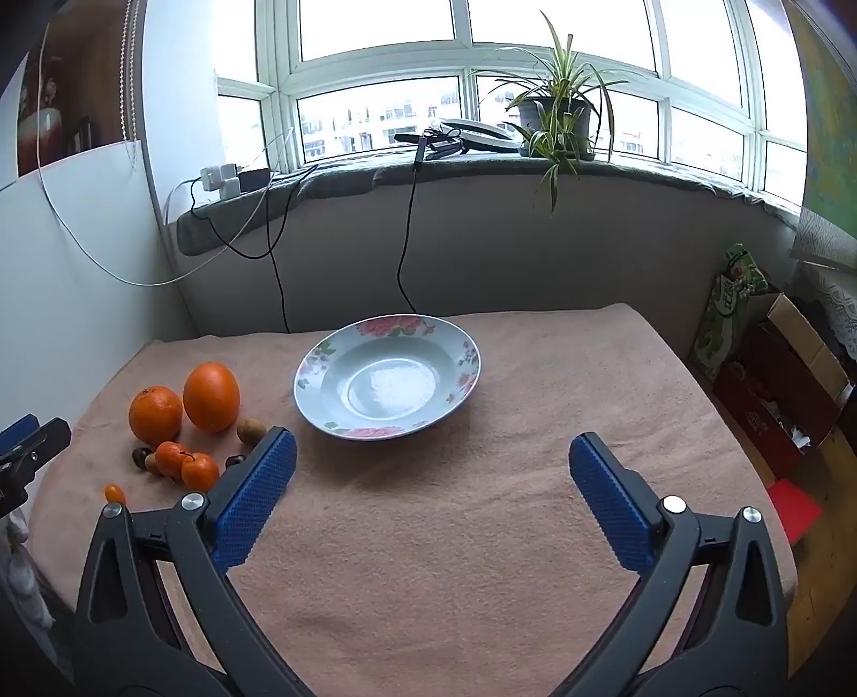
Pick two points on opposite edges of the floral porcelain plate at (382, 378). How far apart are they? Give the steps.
Real span ≈ 17.7 cm
Edges: (295, 396), (480, 357)
Span in pixels = √((480 − 295)² + (396 − 357)²) = 189 px
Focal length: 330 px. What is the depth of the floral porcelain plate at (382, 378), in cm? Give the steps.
Distance = focal length × real span ÷ span in pixels = 330 × 17.7 ÷ 189 = 30.9 cm
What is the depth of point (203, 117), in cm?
53.0
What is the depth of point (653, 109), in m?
0.94
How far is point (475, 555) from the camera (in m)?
0.18
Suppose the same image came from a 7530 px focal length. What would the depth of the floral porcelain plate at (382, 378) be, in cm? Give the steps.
Distance = focal length × real span ÷ span in pixels = 7530 × 17.7 ÷ 189 = 705.2 cm
